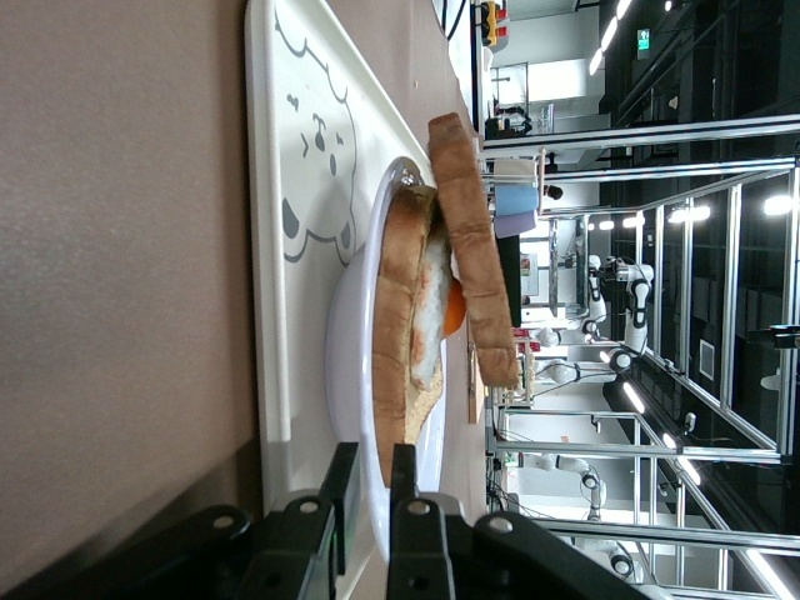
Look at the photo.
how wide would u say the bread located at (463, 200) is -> About 0.017 m
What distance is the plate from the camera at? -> About 0.221 m
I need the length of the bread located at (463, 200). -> About 0.119 m
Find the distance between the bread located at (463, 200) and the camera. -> About 0.201 m
